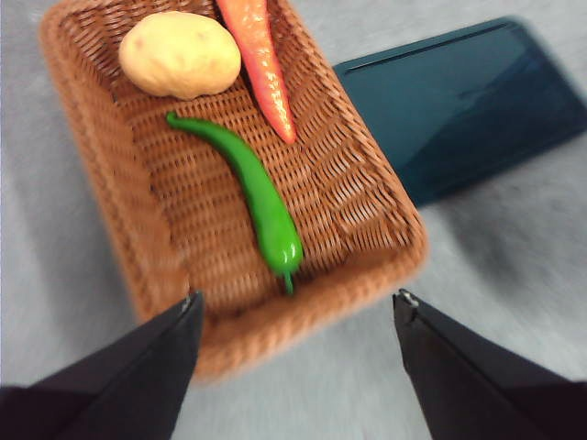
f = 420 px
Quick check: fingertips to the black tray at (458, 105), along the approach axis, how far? 330 mm
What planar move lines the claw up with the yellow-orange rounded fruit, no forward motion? left: 92 mm, up: 78 mm
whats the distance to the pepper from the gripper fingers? 192 mm
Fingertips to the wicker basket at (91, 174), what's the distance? 208 mm
